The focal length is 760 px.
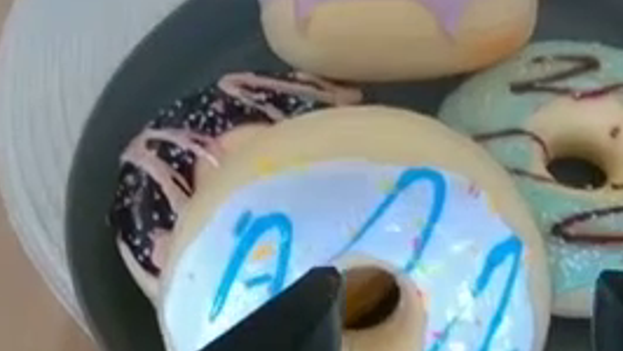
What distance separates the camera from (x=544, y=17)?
0.820 feet

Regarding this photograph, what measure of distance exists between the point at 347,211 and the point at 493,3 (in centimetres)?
8.4

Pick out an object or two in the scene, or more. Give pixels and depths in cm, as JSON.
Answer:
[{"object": "pink donut", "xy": [399, 8], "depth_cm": 20.2}]

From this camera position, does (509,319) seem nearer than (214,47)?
Yes

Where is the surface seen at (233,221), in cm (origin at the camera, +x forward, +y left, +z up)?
(15.6, 1.5, -0.9)

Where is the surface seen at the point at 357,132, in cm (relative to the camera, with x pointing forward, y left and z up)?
(15.9, -1.0, 0.9)

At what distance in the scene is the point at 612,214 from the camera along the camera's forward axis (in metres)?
0.173

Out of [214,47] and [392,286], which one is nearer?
[392,286]

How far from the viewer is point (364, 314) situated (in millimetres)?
160

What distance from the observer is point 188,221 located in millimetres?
163

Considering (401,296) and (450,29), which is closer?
(401,296)

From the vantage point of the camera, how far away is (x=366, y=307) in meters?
0.159

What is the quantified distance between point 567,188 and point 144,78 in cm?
13.6

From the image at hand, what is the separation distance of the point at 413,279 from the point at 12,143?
166mm

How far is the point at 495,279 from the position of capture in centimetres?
14.6

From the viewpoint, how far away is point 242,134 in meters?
0.202

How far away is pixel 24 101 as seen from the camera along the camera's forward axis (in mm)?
270

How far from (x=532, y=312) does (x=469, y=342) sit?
0.015 meters
